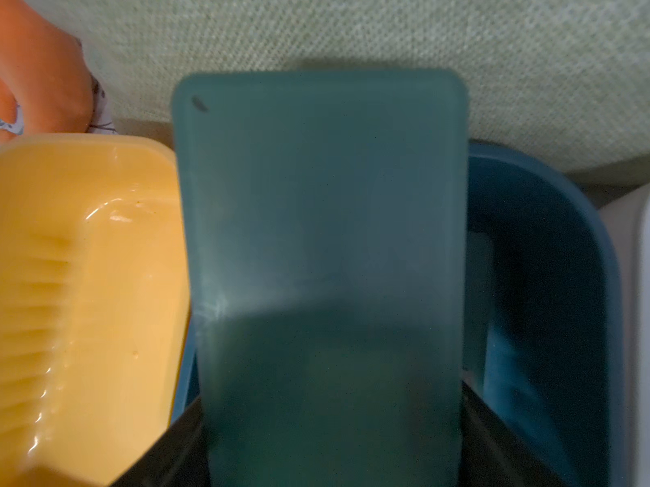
Q1. which is deeper pixel x=629, y=415 or pixel x=101, y=423
A1. Pixel x=101, y=423

Q2. Need depth of pixel x=648, y=47 from the camera.
A2. 2.7 inches

Q3. Camera distance of pixel x=143, y=445?
A3. 7.7 inches

Q4. need distance pixel x=466, y=449 to pixel x=481, y=311
A4. 3.4 inches

Q5. Which of pixel x=481, y=311 or pixel x=487, y=81 is the shorter distance from the camera?
A5. Pixel x=487, y=81

Q6. I'm checking: pixel x=466, y=449 further than 1.3 inches from the camera?
A6. Yes

